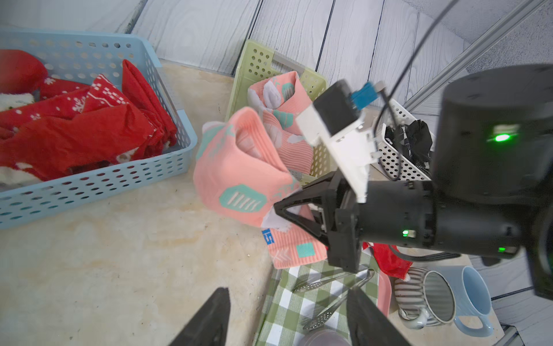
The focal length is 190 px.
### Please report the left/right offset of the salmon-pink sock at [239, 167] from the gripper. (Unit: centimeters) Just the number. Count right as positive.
-4.0

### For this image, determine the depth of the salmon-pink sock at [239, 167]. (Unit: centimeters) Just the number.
18.0

